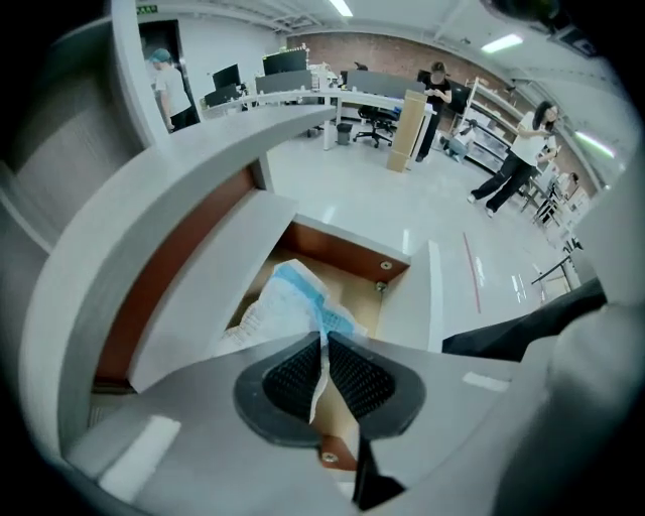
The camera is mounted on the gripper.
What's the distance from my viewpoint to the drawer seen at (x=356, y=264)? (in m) 0.149
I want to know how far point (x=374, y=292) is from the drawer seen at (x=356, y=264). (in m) 0.038
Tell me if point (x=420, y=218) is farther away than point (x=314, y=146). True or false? false
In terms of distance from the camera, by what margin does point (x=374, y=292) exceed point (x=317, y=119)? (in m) 0.058
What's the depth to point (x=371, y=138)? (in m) 2.239
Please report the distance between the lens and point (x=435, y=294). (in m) 0.084
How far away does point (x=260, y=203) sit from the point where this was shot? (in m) 0.119
